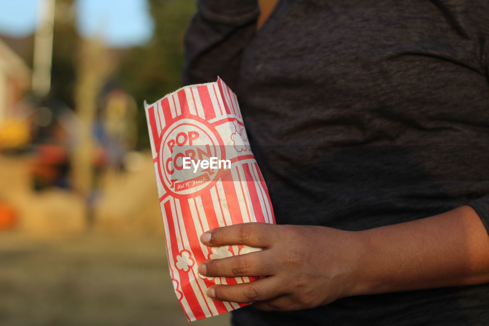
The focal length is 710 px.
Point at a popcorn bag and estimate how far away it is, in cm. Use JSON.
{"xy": [203, 185], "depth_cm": 60.4}
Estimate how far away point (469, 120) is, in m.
0.649
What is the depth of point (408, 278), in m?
0.604
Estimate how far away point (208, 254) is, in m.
0.600
